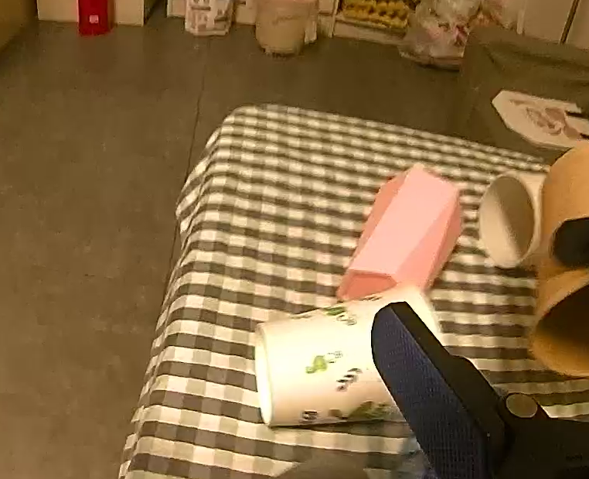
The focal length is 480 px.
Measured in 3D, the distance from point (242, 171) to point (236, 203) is 3.8 centimetres.
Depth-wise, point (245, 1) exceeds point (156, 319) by 91.4 centimetres.
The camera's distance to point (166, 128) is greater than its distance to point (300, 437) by 100.2 centimetres.
